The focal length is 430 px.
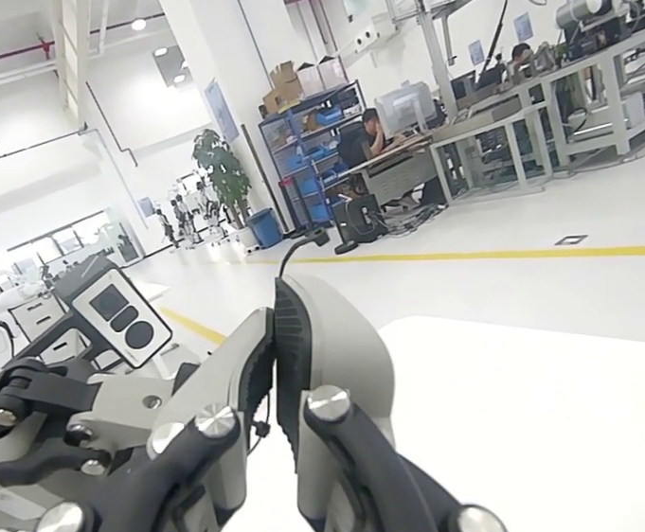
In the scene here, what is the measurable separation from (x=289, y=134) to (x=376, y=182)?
1197 mm

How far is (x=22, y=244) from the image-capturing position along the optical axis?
20.328 feet

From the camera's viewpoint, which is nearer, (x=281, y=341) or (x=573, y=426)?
(x=281, y=341)

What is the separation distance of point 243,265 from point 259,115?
1.71 m

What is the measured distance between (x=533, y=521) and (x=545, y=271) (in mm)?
2257

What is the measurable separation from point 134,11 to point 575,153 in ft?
20.40

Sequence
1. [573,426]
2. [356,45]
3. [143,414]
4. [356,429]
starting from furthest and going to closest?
[356,45] > [573,426] > [143,414] > [356,429]

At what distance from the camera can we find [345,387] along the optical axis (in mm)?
96

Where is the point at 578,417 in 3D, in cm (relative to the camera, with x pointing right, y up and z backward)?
(23.9, -14.8, -42.3)

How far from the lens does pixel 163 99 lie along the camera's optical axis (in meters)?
6.64

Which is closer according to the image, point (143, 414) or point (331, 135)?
point (143, 414)

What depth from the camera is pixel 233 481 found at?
0.265ft

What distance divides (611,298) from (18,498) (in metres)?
2.22

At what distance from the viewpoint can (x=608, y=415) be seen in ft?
1.36

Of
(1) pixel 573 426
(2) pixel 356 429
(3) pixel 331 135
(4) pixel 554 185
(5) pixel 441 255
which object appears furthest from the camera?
(3) pixel 331 135

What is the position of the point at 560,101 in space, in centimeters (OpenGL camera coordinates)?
(192.7, 133.3, -391.0)

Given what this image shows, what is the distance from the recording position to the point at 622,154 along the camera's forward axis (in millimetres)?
3614

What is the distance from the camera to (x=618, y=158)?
367.6cm

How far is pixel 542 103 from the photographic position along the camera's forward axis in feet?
12.41

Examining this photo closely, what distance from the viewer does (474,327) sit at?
0.65 m

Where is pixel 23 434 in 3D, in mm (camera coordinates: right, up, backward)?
(-102, -57, -127)

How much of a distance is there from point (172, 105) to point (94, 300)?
23.948 ft

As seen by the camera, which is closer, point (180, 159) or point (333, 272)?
point (333, 272)
